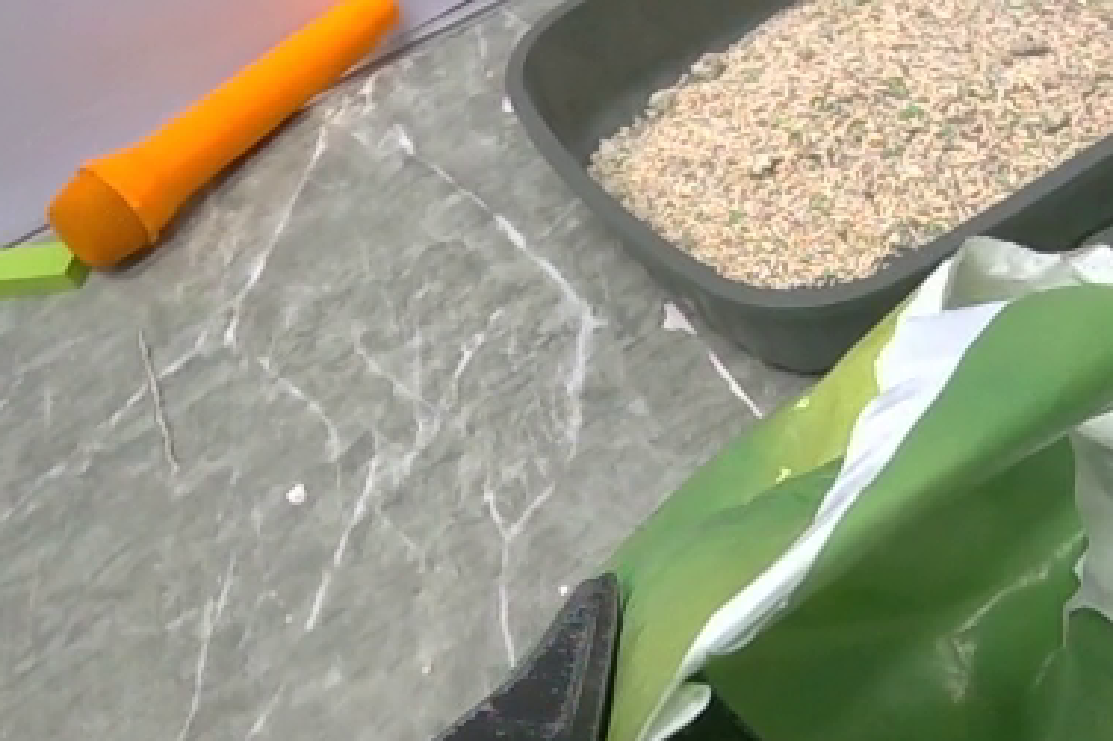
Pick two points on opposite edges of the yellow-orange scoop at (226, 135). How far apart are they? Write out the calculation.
Real size ≈ 21.4 cm
Edges: (62, 240), (378, 39)
Apparent size = √((378 − 62)² + (240 − 39)²) = 375 px
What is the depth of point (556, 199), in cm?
56.5
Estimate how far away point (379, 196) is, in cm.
59.6
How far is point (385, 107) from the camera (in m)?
0.642
